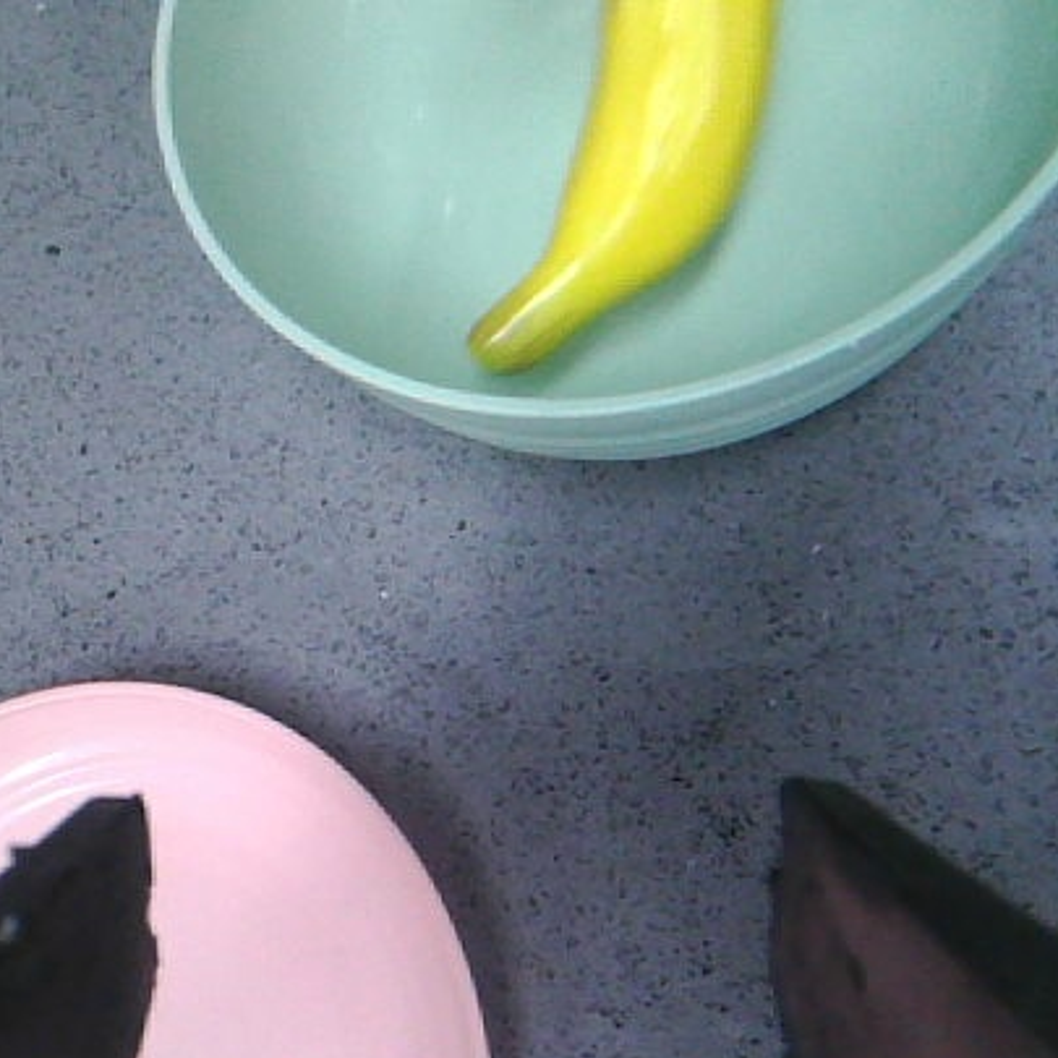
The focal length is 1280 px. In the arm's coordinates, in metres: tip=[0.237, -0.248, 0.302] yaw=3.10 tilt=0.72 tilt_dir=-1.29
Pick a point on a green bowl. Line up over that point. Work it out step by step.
Green bowl: at (372, 155)
Where the gripper would land: (640, 980)
Error right in the image ≈ -0.057 m
Error up in the image ≈ 0.191 m
Image right, in the arm's axes = (cos(yaw), sin(yaw)) = (cos(3.10), sin(3.10)) = (-0.999, 0.042)
Image up, in the arm's axes = (-sin(yaw), cos(yaw)) = (-0.042, -0.999)
Move = error right × image right + error up × image up = -0.057 × (-0.999, 0.042) + 0.191 × (-0.042, -0.999) = (0.049, -0.193) m
Goal = tip + move = (0.237, -0.248) + (0.049, -0.193) = (0.286, -0.441) m
Length of the move = √(0.049² + (-0.193)²) = 0.199 m
Lined up before moving (within 0.02 m)? 0.199 ≥ 0.02, so no
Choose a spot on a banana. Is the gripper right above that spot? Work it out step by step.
Banana: at (662, 158)
Where the gripper would land: (640, 980)
Error right in the image ≈ 0.013 m
Error up in the image ≈ 0.172 m
Image right, in the arm's axes = (cos(yaw), sin(yaw)) = (cos(3.10), sin(3.10)) = (-0.999, 0.042)
Image up, in the arm's axes = (-sin(yaw), cos(yaw)) = (-0.042, -0.999)
Move = error right × image right + error up × image up = 0.013 × (-0.999, 0.042) + 0.172 × (-0.042, -0.999) = (-0.020, -0.171) m
Goal = tip + move = (0.237, -0.248) + (-0.020, -0.171) = (0.217, -0.419) m
Length of the move = √((-0.020)² + (-0.171)²) = 0.172 m
Lined up (within 0.02 m)? 0.172 ≥ 0.02, so no
